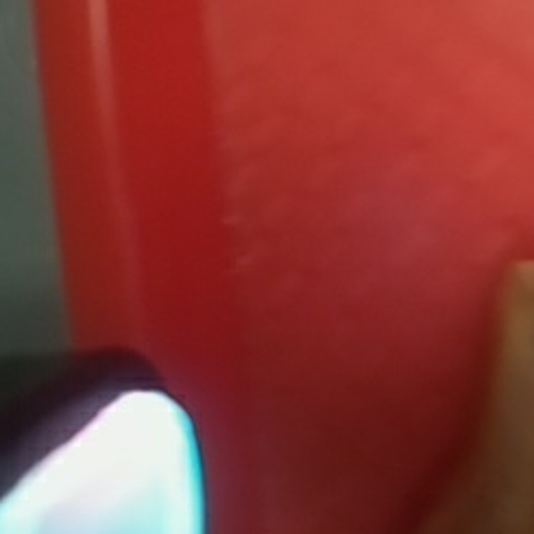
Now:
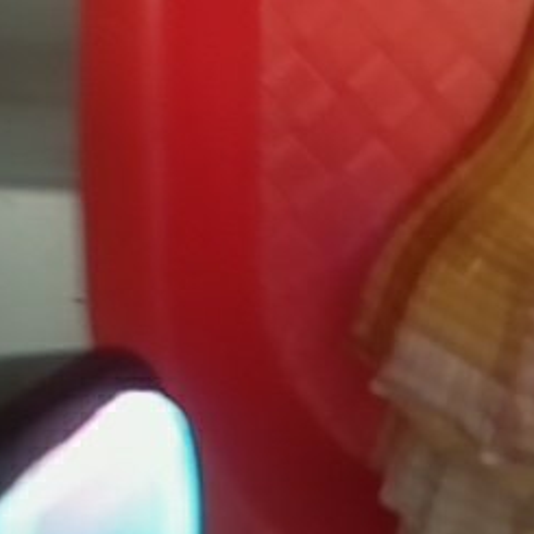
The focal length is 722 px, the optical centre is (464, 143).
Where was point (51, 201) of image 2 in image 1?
hidden
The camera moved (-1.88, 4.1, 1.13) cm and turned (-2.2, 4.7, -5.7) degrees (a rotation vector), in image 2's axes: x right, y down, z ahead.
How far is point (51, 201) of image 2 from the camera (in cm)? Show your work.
Same point in image 1: hidden, so can't triangulate
Depth ≈ 11.7 cm
